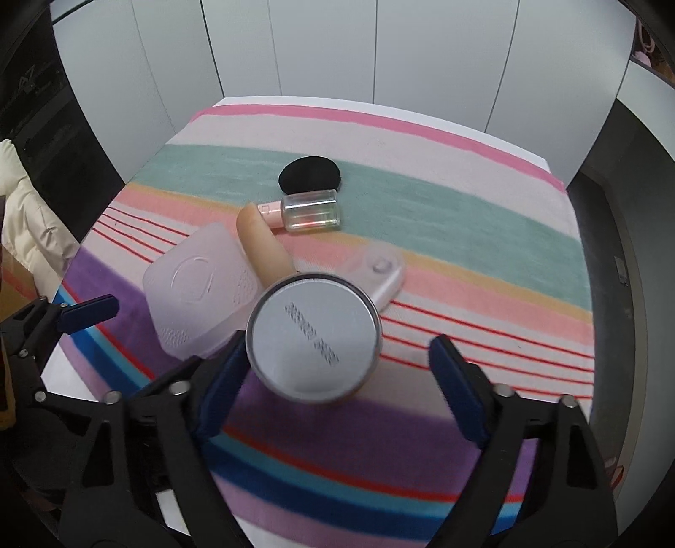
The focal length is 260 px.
what depth is the silver lid at
If something is missing from the image, reply NOT_FOUND.
Answer:
The depth is 0.101 metres.
What's the camera's distance to the pink cap? If something is missing from the image, reply NOT_FOUND.
Answer:
The depth is 0.187 metres.
Which would the camera see as farther away: the surface at (133, 223) or the surface at (163, 76)?
Answer:
The surface at (163, 76), I'd say.
